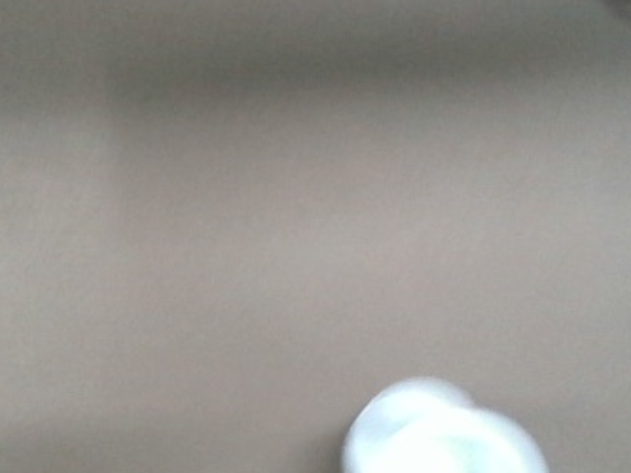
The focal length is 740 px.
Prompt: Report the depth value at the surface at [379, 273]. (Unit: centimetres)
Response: 45.4 centimetres.

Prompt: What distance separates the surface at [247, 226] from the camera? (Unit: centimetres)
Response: 44.7 centimetres.

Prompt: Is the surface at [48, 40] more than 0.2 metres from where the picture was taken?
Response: Yes.

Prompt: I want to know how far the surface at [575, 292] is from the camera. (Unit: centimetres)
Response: 46.5 centimetres.

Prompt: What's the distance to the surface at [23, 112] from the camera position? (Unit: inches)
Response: 17.1 inches.

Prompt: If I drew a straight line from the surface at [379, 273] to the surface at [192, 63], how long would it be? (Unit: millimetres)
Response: 171 millimetres.

